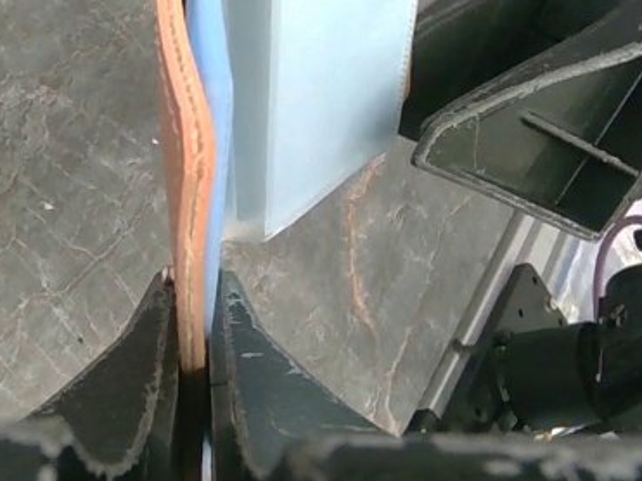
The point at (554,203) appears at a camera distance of 0.231 meters.
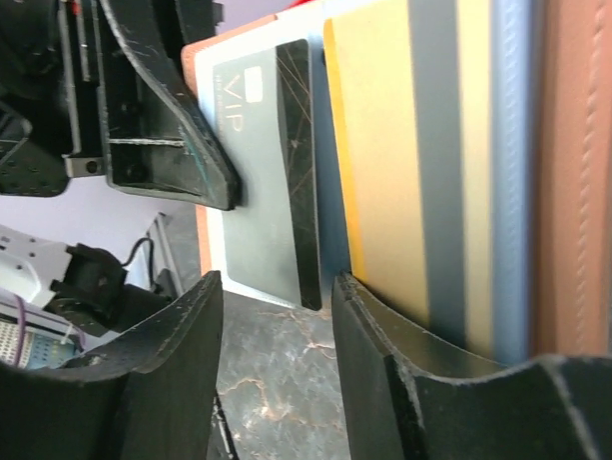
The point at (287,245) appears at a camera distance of 0.145 meters.
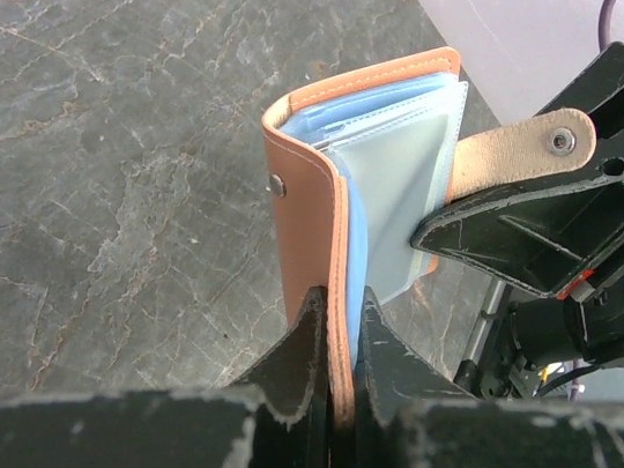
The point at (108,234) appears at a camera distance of 0.270 meters.
